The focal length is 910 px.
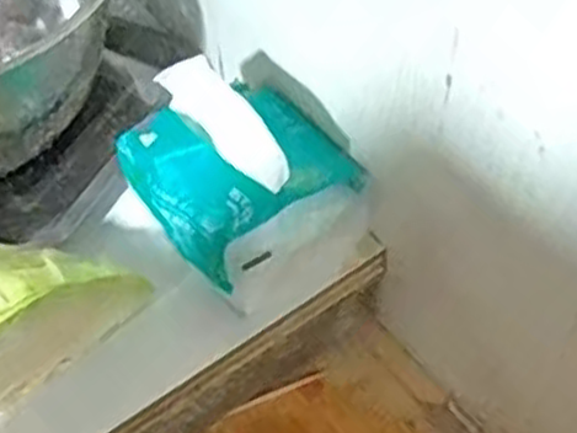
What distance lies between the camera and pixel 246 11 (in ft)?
1.761

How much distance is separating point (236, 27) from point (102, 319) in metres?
0.192

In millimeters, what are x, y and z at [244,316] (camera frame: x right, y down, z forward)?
(-25, 56, 507)

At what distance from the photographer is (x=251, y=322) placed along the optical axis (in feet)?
1.678

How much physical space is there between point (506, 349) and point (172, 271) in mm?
196

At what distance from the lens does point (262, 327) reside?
519mm

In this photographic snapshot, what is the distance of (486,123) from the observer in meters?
0.390

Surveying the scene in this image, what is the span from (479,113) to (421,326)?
20.1 centimetres

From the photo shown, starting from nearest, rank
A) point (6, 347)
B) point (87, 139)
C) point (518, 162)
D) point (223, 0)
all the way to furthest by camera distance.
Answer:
point (518, 162)
point (6, 347)
point (223, 0)
point (87, 139)

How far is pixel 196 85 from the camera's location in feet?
1.648

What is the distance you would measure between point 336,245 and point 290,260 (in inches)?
1.27

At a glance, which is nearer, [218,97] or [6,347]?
[6,347]

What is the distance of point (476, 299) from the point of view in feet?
1.620

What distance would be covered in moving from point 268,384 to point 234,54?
0.210m

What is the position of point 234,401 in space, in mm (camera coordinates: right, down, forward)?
(-33, 114, 558)

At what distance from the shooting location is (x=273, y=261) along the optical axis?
49.9cm

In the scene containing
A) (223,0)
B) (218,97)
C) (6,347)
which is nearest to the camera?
(6,347)

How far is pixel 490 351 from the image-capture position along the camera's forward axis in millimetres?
510

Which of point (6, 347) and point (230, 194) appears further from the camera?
point (230, 194)

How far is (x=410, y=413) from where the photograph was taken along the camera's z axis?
57.4 cm

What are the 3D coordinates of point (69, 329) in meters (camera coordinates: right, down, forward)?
(-0.116, 0.060, 0.477)

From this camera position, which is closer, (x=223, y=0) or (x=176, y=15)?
(x=223, y=0)

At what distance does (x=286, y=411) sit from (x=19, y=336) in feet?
0.652
